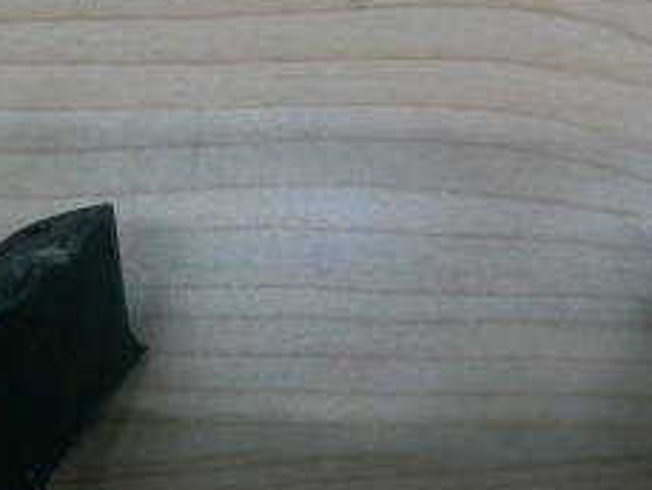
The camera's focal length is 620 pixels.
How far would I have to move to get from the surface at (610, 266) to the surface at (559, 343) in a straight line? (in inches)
0.6 in.
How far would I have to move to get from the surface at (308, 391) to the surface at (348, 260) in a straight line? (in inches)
0.8 in.
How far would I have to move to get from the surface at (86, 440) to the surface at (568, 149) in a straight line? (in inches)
3.6 in.
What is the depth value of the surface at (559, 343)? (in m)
0.094 m.
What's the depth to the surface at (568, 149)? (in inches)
4.2 in.
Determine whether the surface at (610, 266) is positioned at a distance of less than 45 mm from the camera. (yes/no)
No.
